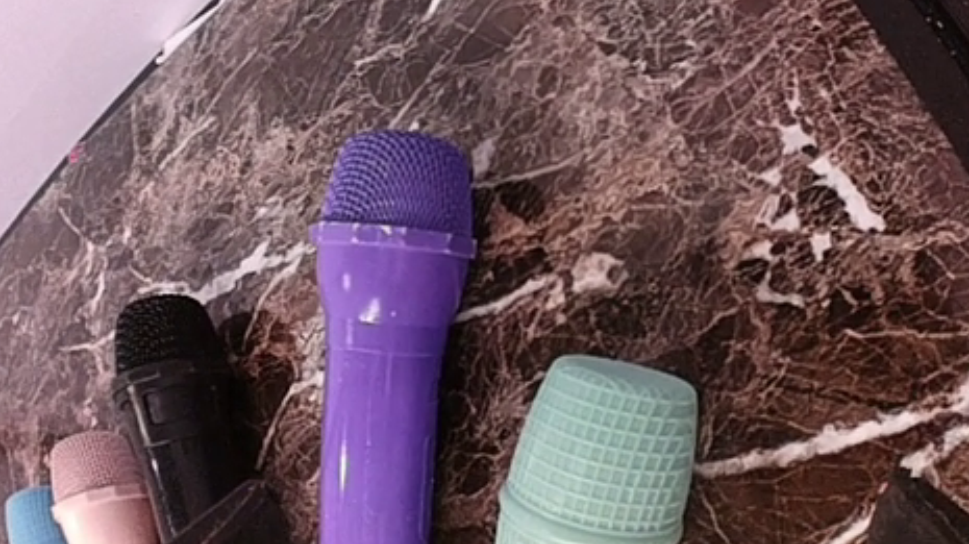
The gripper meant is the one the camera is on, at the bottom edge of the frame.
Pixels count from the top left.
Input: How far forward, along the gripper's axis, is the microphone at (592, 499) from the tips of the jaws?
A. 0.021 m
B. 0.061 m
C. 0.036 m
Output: C
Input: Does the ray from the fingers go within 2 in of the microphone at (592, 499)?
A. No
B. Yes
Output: B
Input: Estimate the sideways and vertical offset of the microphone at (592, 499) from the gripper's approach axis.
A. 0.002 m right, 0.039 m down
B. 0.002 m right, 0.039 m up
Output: A
